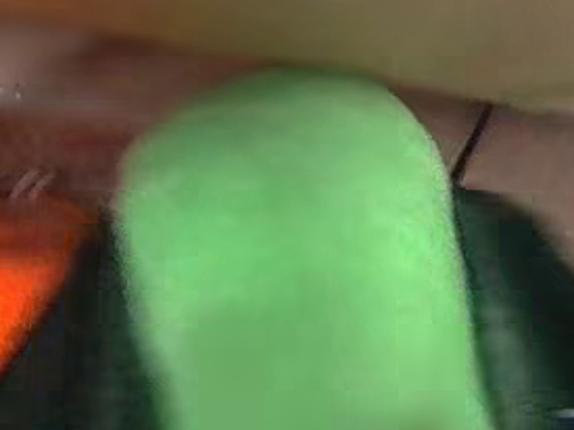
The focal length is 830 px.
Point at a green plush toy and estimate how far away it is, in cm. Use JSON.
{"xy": [297, 291], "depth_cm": 7.2}
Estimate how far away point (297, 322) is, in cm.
7.1
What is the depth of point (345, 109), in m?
0.08
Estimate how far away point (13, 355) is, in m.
0.07
